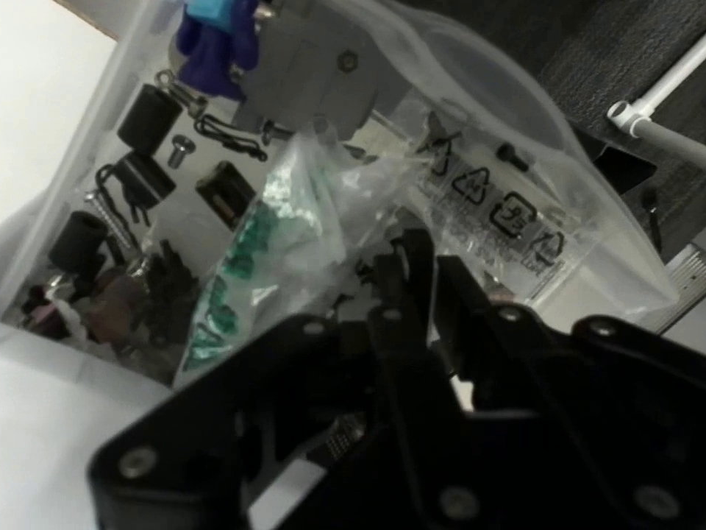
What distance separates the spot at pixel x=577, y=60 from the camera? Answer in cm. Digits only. 104.8
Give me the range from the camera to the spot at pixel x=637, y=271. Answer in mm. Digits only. 157
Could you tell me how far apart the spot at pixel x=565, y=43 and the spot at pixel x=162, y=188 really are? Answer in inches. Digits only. 41.5
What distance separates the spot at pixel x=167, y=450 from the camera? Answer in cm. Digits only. 8.2
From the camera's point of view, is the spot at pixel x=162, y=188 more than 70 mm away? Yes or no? Yes
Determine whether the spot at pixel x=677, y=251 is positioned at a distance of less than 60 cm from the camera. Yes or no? No
